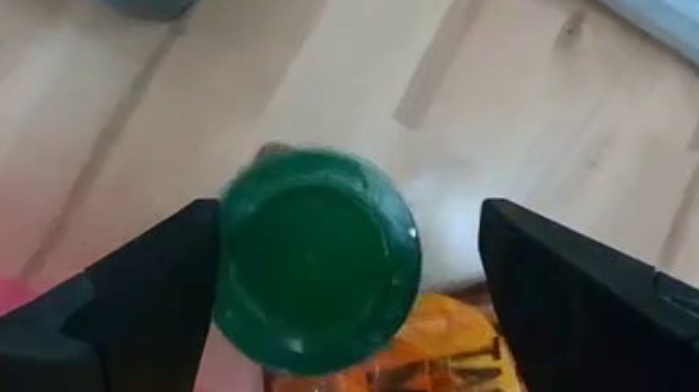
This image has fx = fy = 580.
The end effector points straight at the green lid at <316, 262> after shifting 0.7 cm left and 0.8 cm down.
